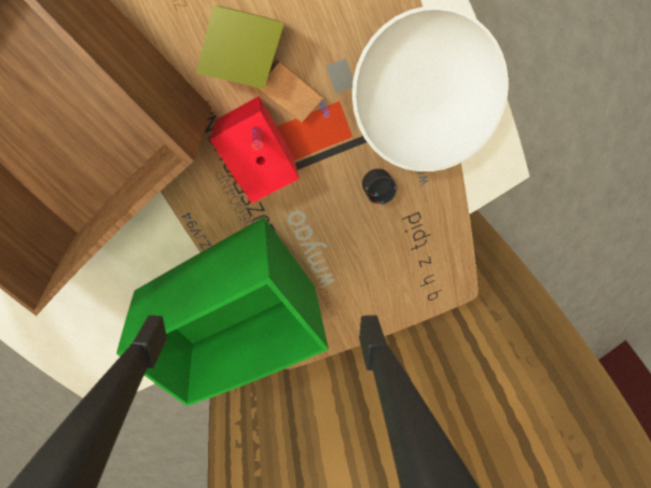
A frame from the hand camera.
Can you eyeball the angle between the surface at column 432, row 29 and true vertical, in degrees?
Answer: 51
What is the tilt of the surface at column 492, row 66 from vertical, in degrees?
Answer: 30
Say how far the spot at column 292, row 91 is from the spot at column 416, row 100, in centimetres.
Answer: 12
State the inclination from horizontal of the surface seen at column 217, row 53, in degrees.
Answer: 0
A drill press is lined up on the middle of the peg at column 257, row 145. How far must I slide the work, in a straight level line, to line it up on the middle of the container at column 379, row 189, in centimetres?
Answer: 14
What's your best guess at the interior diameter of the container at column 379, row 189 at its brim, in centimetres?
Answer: 3
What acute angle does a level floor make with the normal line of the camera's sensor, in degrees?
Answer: 54
